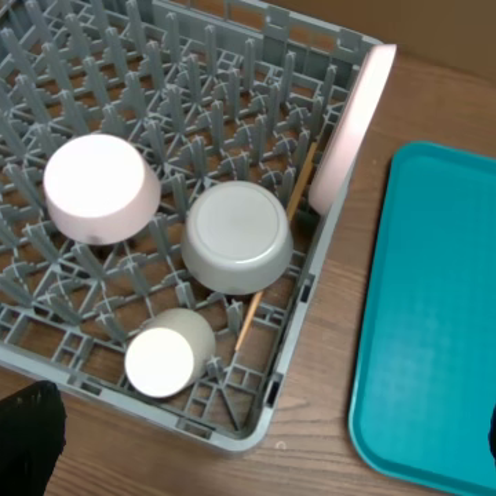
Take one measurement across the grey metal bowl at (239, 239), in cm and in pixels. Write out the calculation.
Actual size: about 10.5 cm
Edges: (182, 238), (291, 238)
Apparent size = 291 - 182 = 109 px
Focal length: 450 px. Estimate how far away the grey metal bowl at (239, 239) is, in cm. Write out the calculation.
Distance = focal length * actual size / apparent size = 450 * 10.5 / 109 = 43.3 cm
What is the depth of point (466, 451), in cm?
46.3
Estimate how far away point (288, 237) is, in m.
0.444
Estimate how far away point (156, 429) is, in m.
0.444
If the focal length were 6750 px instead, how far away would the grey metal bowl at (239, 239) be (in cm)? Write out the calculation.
Distance = focal length * actual size / apparent size = 6750 * 10.5 / 109 = 650.2 cm
